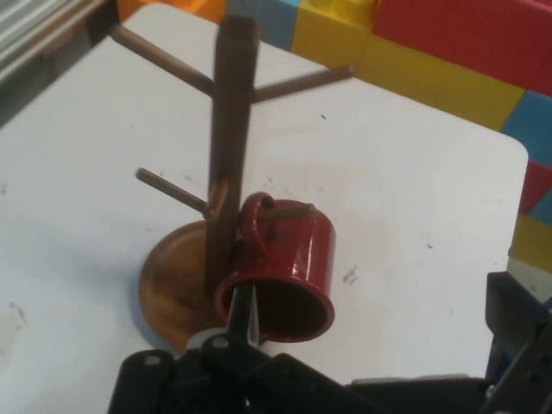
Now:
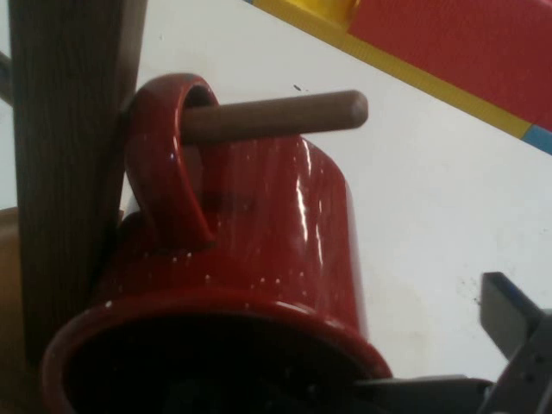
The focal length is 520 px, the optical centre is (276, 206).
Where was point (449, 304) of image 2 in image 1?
[412, 249]
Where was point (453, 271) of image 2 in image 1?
[417, 229]
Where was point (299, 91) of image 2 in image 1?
[325, 119]
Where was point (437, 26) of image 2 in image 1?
[439, 24]
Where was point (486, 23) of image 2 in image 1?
[476, 19]
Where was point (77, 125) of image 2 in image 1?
[225, 220]
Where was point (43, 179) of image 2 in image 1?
[214, 234]
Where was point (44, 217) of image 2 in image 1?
[214, 244]
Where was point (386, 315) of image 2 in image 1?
[373, 259]
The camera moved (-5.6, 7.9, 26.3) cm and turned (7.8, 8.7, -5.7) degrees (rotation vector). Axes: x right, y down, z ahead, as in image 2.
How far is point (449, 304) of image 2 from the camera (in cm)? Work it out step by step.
Same point in image 1: (412, 249)
Lens distortion: small
With the camera's turn undone = (412, 249) rotated by (-7.8, -8.7, 5.7) degrees = (324, 329)
Shift in x = 324 - 449 = -125 px
Pixels from centre = 324 - 276 = 48 px
Depth = (focal length * move right - pixels from centre * move ahead) / shift = (520 * (-5.6) - 48 * 26.3) / (-125) = (-2912 - 1262.4) / (-125) = -4174.4 / (-125) = 33.4 cm
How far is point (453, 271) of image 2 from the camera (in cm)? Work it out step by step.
Same point in image 1: (417, 229)
Lens distortion: small
With the camera's turn undone = (417, 229) rotated by (-7.8, -8.7, 5.7) degrees = (330, 309)
Shift in x = 330 - 453 = -123 px
Pixels from centre = 330 - 276 = 54 px
Depth = (focal length * move right - pixels from centre * move ahead) / shift = (520 * (-5.6) - 54 * 26.3) / (-123) = (-2912 - 1420.2) / (-123) = -4332.2 / (-123) = 35.2 cm
